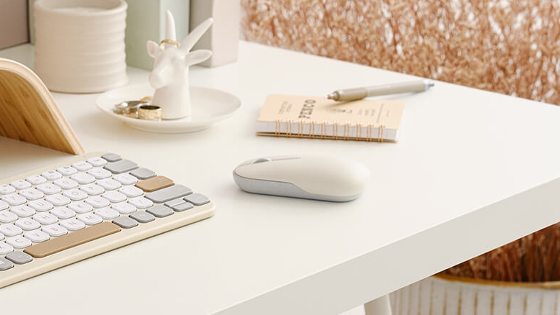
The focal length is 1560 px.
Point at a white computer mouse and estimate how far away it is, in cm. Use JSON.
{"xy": [304, 176], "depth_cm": 115.8}
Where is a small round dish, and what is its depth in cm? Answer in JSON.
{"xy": [194, 121], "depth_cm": 129.5}
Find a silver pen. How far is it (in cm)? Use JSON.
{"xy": [380, 90], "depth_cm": 137.5}
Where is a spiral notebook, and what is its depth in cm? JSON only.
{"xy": [329, 119], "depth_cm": 130.8}
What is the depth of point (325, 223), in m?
1.129
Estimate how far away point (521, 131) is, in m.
1.305
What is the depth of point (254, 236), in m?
1.109
